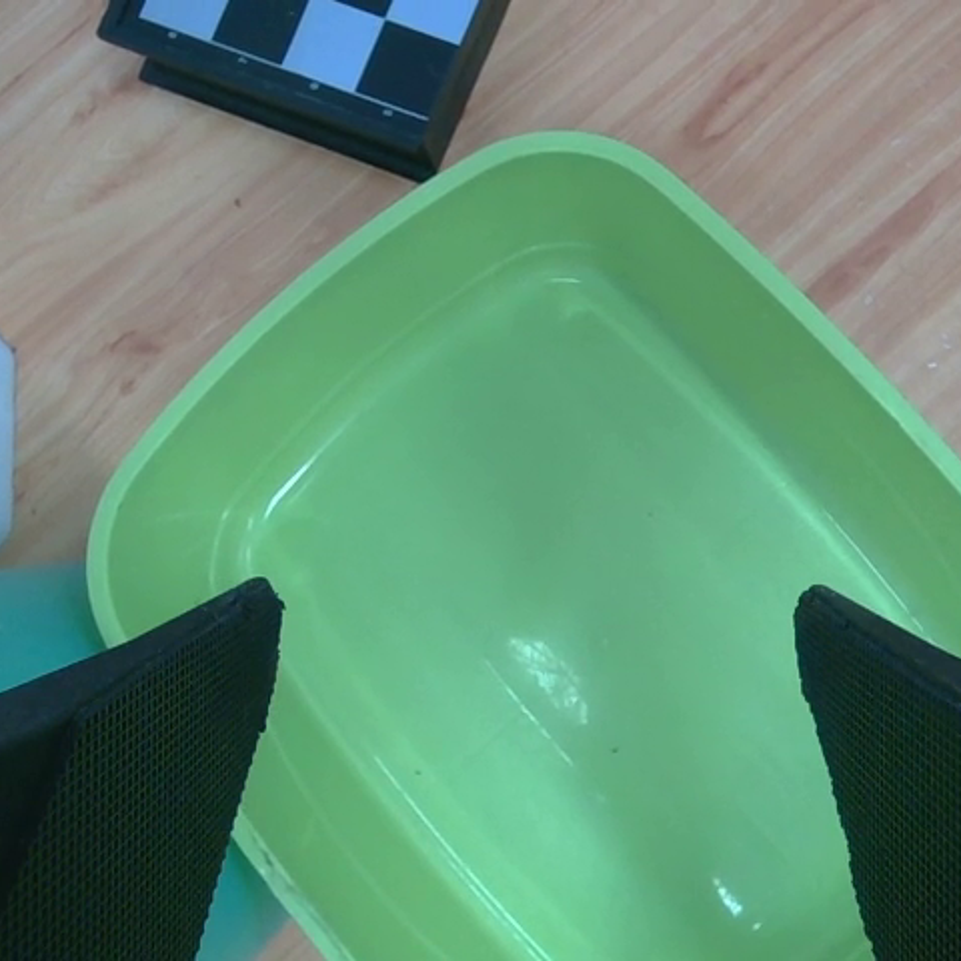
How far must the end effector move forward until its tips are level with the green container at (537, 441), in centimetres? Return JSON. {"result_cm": 18.7}
